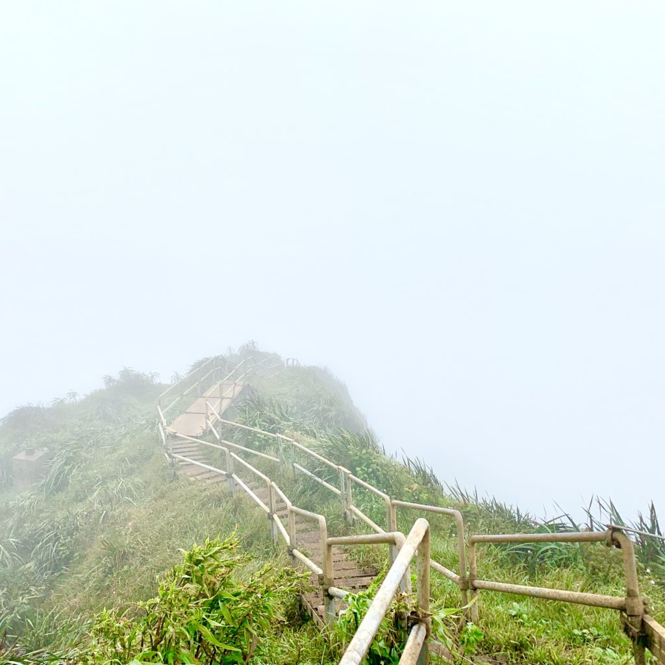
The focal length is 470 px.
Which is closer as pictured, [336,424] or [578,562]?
[578,562]

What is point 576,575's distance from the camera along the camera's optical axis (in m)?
6.05

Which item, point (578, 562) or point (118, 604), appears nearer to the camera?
point (578, 562)

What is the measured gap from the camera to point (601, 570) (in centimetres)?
623

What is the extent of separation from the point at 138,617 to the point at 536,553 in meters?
5.87

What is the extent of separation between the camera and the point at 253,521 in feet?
28.9

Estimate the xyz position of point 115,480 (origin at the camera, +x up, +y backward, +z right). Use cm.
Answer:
(-469, -1493, -689)

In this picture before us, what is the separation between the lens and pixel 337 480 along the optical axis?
1105 cm

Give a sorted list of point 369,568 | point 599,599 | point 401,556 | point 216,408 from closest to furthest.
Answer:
1. point 401,556
2. point 599,599
3. point 369,568
4. point 216,408

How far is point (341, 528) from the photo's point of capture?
27.6 feet

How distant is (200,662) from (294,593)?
1.32 meters

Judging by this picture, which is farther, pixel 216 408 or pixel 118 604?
pixel 216 408

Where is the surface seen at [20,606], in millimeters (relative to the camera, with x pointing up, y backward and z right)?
(-5191, -8922, -5918)

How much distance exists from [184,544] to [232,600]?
736 centimetres

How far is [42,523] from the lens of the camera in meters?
13.2

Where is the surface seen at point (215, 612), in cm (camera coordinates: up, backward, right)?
(-149, -250, -62)

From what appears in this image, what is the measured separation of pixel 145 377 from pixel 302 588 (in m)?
28.5

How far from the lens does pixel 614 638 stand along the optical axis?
12.1 ft

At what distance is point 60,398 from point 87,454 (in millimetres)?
12013

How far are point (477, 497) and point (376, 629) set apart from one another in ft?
30.6

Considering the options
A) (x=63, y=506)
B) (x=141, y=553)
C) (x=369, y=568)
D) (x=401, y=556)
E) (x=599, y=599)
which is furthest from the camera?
(x=63, y=506)

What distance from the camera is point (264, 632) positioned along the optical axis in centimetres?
281

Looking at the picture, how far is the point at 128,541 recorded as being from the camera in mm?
9992
